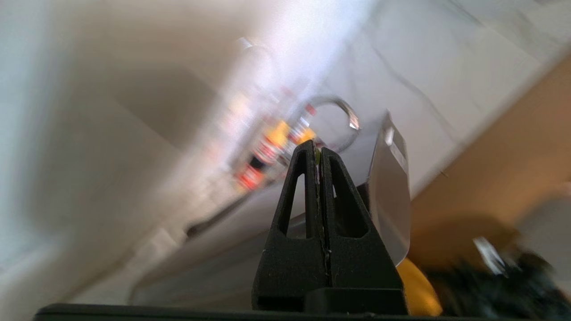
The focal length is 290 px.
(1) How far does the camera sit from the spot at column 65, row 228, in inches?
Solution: 12.4 in
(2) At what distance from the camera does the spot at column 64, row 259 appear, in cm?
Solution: 35.0 cm
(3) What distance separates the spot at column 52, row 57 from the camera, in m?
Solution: 0.188 m
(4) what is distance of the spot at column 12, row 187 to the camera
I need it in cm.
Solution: 22.4 cm
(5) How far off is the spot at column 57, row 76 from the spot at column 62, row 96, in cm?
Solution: 1.8 cm
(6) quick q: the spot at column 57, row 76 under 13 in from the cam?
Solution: yes
